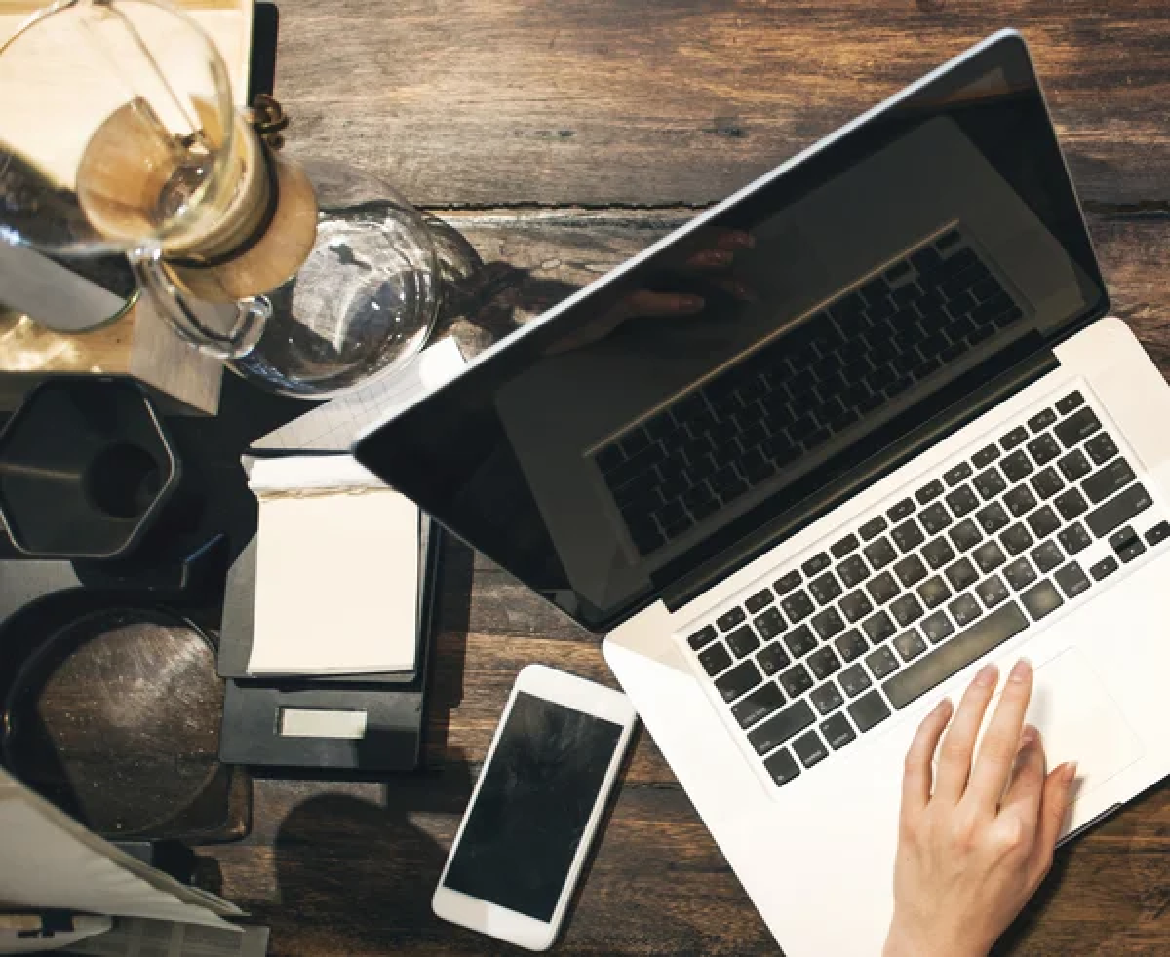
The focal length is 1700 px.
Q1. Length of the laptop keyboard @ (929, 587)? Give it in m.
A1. 0.266 meters

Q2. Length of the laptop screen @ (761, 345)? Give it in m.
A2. 0.370 meters

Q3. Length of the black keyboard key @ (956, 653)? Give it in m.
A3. 0.090 meters

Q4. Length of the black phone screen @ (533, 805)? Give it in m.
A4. 0.124 meters

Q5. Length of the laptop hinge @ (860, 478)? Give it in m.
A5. 0.266 meters

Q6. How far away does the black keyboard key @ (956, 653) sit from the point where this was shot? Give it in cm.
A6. 96.6 centimeters

